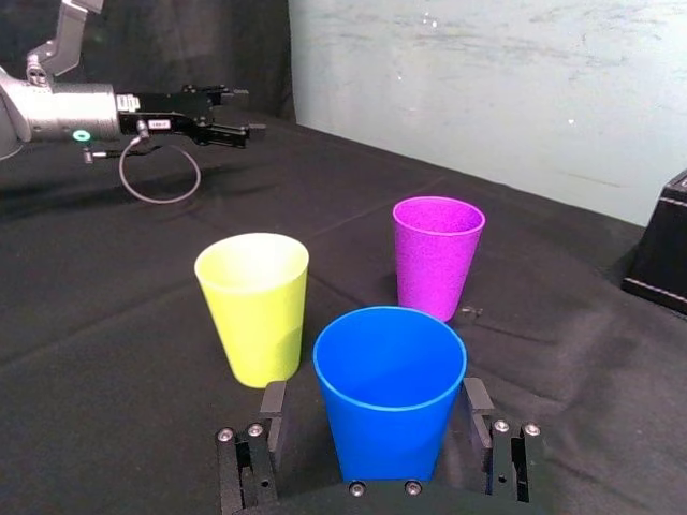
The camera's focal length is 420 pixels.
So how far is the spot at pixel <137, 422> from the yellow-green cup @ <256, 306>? 10.4 cm
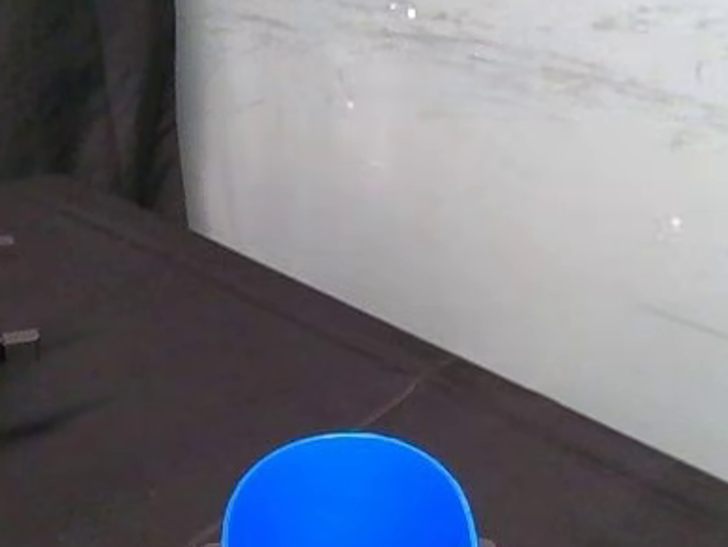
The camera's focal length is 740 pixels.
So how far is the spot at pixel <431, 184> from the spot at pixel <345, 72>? 17.6 cm
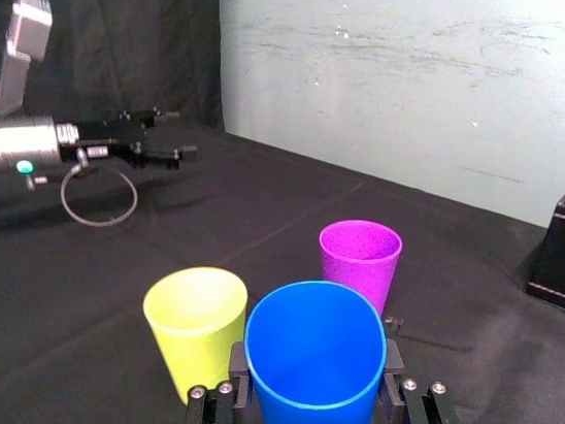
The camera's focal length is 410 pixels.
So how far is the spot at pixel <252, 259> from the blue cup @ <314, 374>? 25.1 cm
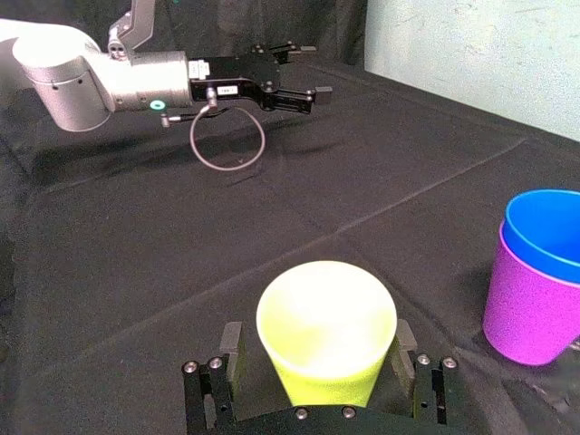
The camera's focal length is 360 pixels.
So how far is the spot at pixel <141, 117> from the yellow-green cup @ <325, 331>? 54.4 cm
